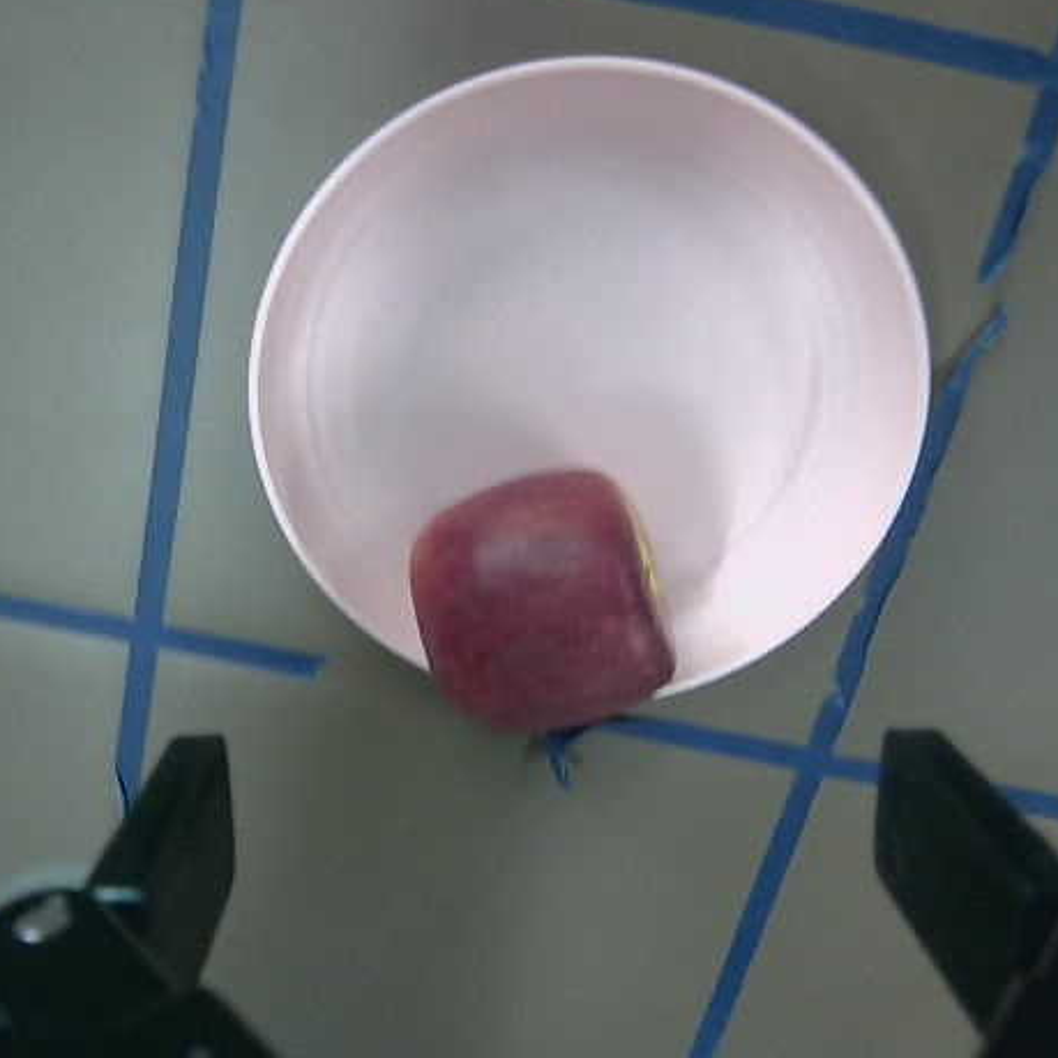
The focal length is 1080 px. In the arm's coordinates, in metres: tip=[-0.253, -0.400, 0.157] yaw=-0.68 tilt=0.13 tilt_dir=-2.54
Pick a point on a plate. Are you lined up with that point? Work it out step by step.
Plate: pixel (605, 263)
Going straight down, the gripper lands at: (545, 420)
Offset right in the image ≈ 0.019 m
Offset up in the image ≈ 0.049 m
Image right, in the arm's axes = (cos(yaw), sin(yaw)) = (cos(-0.68), sin(-0.68)) = (0.778, -0.629)
Image up, in the arm's axes = (-sin(yaw), cos(yaw)) = (0.629, 0.778)
Move = offset right × image right + offset up × image up = 0.019 × (0.778, -0.629) + 0.049 × (0.629, 0.778) = (0.046, 0.026) m
New position = tip + move = (-0.253, -0.400) + (0.046, 0.026) = (-0.207, -0.374) m
Length of the move = √(0.046² + 0.026²) = 0.053 m
Lined up (within 0.02 m)? 0.053 ≥ 0.02, so no
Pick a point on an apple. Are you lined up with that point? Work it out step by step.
Apple: pixel (538, 598)
Going straight down, the gripper lands at: (545, 420)
Offset right in the image ≈ -0.002 m
Offset up in the image ≈ -0.032 m
Image right, in the arm's axes = (cos(yaw), sin(yaw)) = (cos(-0.68), sin(-0.68)) = (0.778, -0.629)
Image up, in the arm's axes = (-sin(yaw), cos(yaw)) = (0.629, 0.778)
Move = offset right × image right + offset up × image up = -0.002 × (0.778, -0.629) + (-0.032) × (0.629, 0.778) = (-0.022, -0.024) m
New position = tip + move = (-0.253, -0.400) + (-0.022, -0.024) = (-0.275, -0.424) m
Length of the move = √((-0.022)² + (-0.024)²) = 0.033 m
Lined up (within 0.02 m)? 0.033 ≥ 0.02, so no
